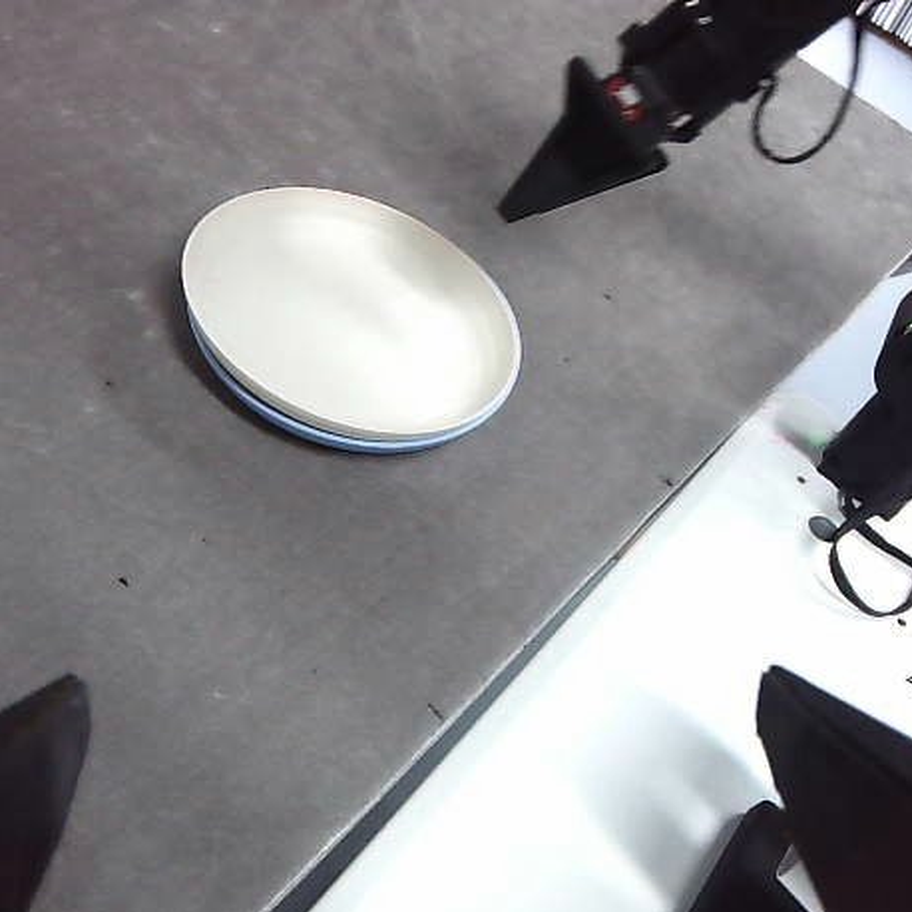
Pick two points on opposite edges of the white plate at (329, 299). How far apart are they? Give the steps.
True span: about 20.4 cm
Edges: (191, 237), (506, 394)
Span in the image = sqrt((506 - 191)^2 + (394 - 237)^2) = 352 px
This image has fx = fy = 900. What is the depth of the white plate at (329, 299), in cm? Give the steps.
Distance from the camera = focal length * true span / span in the image = 900 * 20.4 / 352 = 52.2 cm
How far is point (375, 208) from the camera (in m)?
0.596
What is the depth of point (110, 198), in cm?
57.6
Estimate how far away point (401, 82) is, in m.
0.742
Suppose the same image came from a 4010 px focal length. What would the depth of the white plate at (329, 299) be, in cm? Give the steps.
Distance from the camera = focal length * true span / span in the image = 4010 * 20.4 / 352 = 232.4 cm
